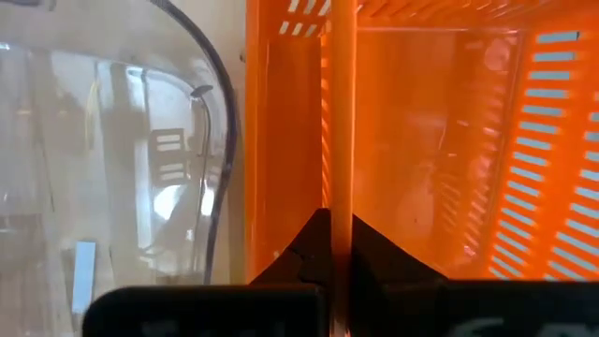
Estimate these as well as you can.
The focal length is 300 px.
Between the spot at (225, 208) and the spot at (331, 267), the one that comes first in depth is the spot at (331, 267).
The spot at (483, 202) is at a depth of 7.8 in.
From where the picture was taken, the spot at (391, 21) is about 6.5 in away.
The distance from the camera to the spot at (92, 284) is 6.7 in.
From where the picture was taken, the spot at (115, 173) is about 6.3 in away.
